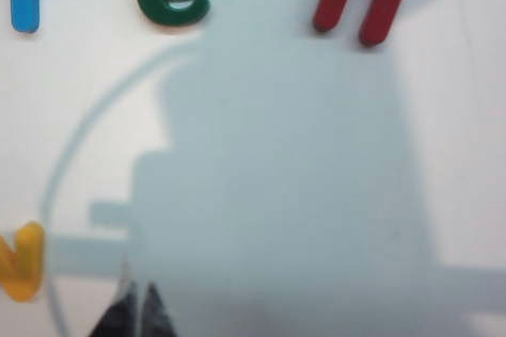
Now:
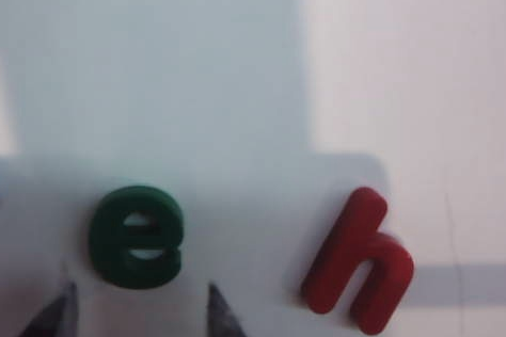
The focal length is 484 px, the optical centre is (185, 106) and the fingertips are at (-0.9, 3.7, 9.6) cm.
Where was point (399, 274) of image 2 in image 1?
out of view
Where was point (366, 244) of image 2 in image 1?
out of view
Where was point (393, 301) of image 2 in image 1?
[391, 10]
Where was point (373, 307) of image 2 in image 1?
[372, 18]
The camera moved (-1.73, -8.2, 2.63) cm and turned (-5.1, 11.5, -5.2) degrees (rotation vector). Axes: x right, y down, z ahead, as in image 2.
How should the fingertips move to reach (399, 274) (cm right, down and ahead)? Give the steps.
Match in image 1: out of view, so can't triangulate
Depth by eye ≈ 11.5 cm
Right of the camera = (x − centre x) × depth / focal length = (399 − 185) × 11.5 / 484 = 5.1 cm
Down from the camera = (y − centre y) × depth / focal length = (274 − 106) × 11.5 / 484 = 4.0 cm
Offset = (right, down, depth) − fingertips = (5.1, 4.0, 11.5) − (-0.9, 3.7, 9.6) = (6.0, 0.3, 1.9) cm
If I closed now, would that point be between the fingertips? no
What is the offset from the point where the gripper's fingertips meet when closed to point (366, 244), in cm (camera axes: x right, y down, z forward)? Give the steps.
Match in image 1: out of view, so can't triangulate
Depth by eye ≈ 11.4 cm
Right of the camera = (x − centre x) × depth / focal length = (366 − 185) × 11.4 / 484 = 4.3 cm
Down from the camera = (y − centre y) × depth / focal length = (244 − 106) × 11.4 / 484 = 3.3 cm
Offset = (right, down, depth) − fingertips = (4.3, 3.3, 11.4) − (-0.9, 3.7, 9.6) = (5.2, -0.4, 1.8) cm
If I closed now, would that point be between the fingertips? no
